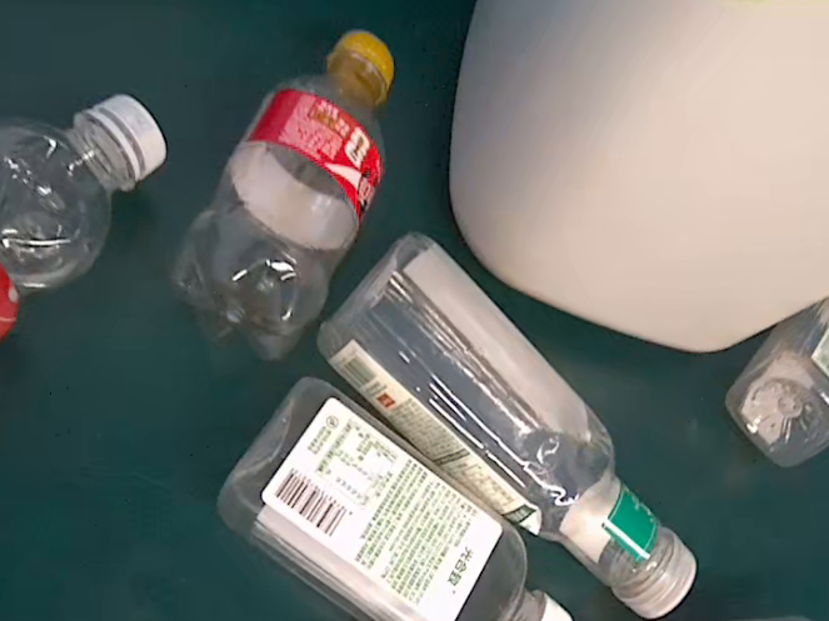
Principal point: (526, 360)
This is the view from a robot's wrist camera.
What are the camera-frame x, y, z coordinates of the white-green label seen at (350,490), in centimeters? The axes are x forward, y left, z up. (34.2, 6.8, -2.3)
